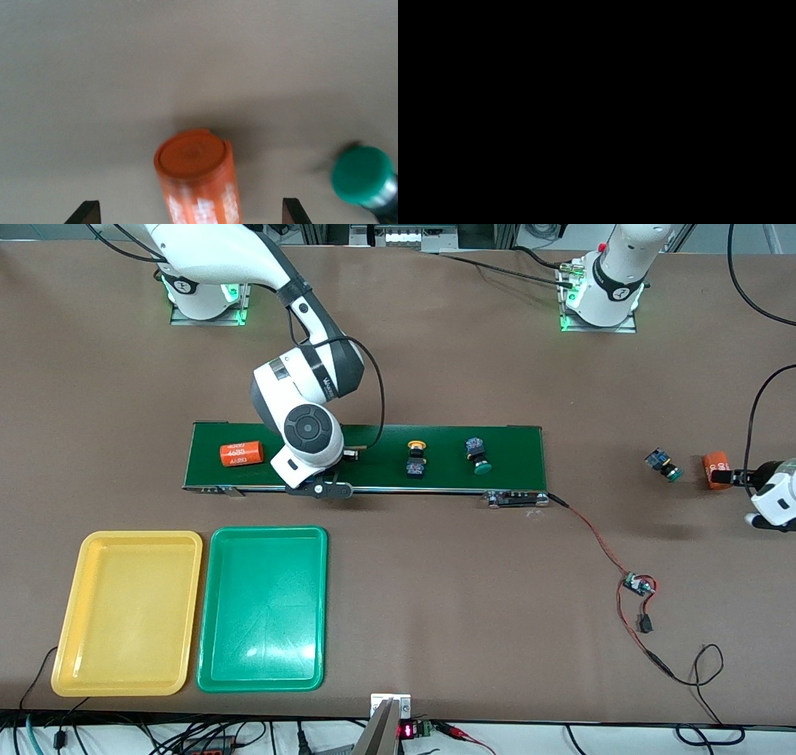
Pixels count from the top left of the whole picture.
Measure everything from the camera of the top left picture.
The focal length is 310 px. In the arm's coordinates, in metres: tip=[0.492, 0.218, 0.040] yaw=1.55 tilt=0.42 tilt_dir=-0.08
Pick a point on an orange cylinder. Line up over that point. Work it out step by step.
Orange cylinder: at (201, 202)
Going straight down, the gripper lands at: (193, 202)
Offset right in the picture: about 0.004 m
Offset up in the picture: about -0.001 m
Picture right, in the arm's axes = (cos(yaw), sin(yaw)) = (cos(1.55), sin(1.55)) = (0.021, 1.000)
Picture up, in the arm's axes = (-sin(yaw), cos(yaw)) = (-1.000, 0.021)
Move = offset right * picture right + offset up * picture up = 0.004 * (0.021, 1.000) + (-0.001) * (-1.000, 0.021) = (0.001, 0.004) m
Goal = tip + move = (0.492, 0.218) + (0.001, 0.004) = (0.493, 0.222) m
Length of the move = sqrt(0.001^2 + 0.004^2) = 0.004 m
Lined up before moving (within 0.02 m)? 0.004 < 0.02, so yes
